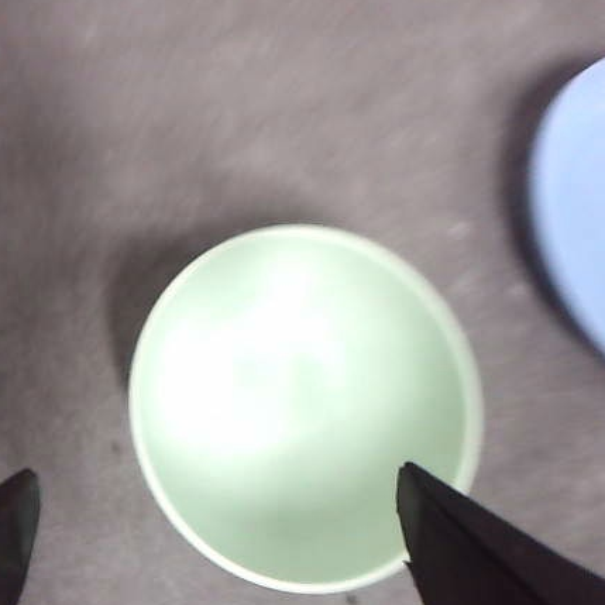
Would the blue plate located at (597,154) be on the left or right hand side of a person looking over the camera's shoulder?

right

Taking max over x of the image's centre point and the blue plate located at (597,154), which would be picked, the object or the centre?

the object

